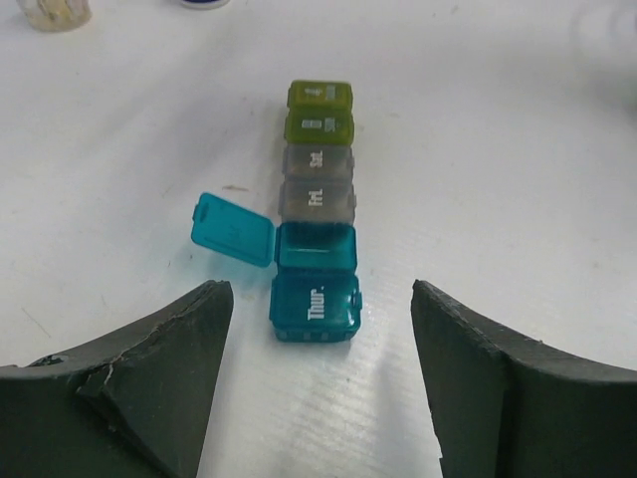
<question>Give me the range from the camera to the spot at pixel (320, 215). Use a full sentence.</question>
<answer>From the viewpoint of this photo, the spot at pixel (320, 215) is 199 millimetres away.</answer>
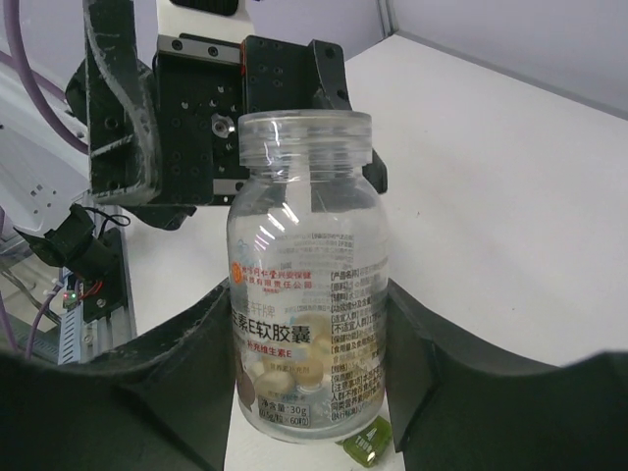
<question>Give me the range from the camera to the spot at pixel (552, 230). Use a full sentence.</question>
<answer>From the viewpoint of this photo, the spot at pixel (552, 230) is 425 millimetres away.</answer>
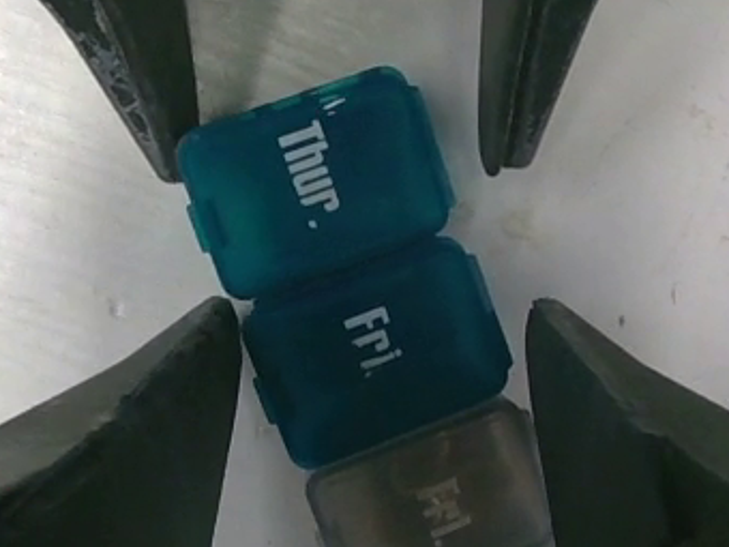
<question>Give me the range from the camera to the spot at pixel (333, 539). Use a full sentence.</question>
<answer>From the viewpoint of this photo, the spot at pixel (333, 539) is 141 millimetres away.</answer>
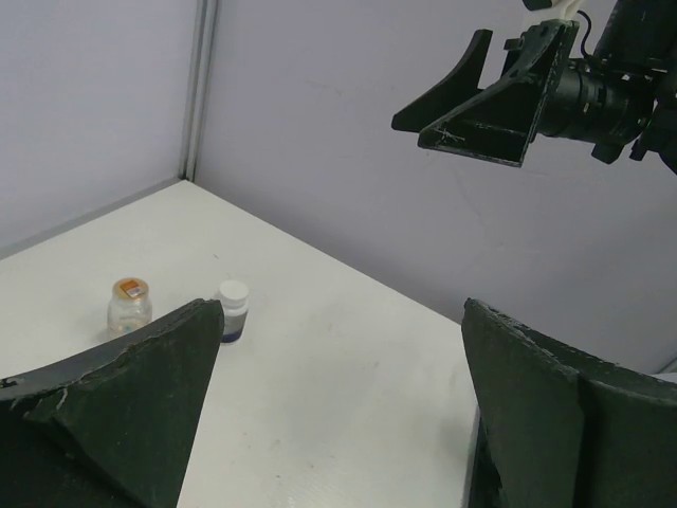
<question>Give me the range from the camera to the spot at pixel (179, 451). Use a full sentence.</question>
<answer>From the viewpoint of this photo, the spot at pixel (179, 451) is 115 millimetres away.</answer>
